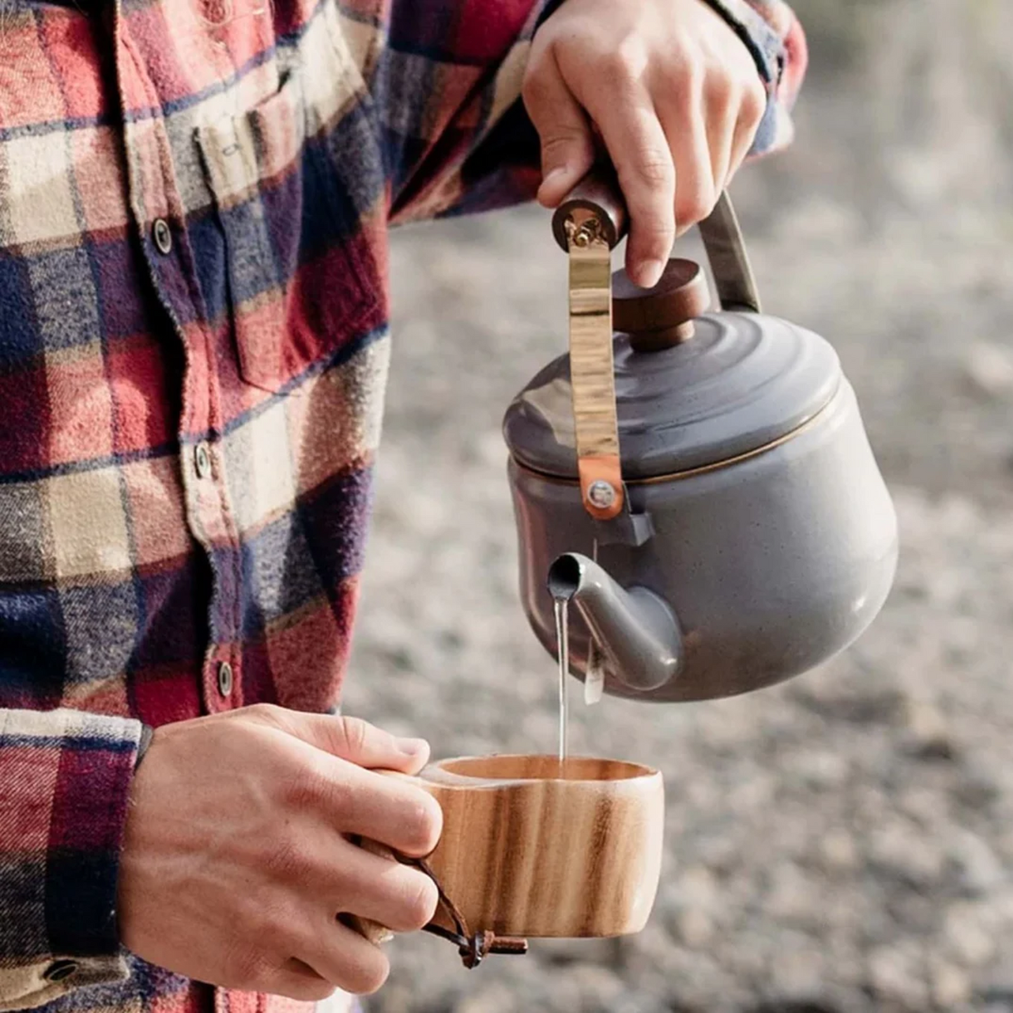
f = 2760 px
the kettle lid camera depth (meters): 1.139
the knotted leather cord @ column 461, row 931 camera depth (meters): 0.997
the spot at pixel column 644, row 253 camera depth (meters): 1.125
the enamel teapot camera depth (meters): 1.118
the wooden cup camera depth (meters): 0.990
the spot at pixel column 611, row 669 camera depth (meters): 1.132
the kettle lid @ column 680, row 385 to the wooden cup @ column 548, row 842 dist (meters): 0.233
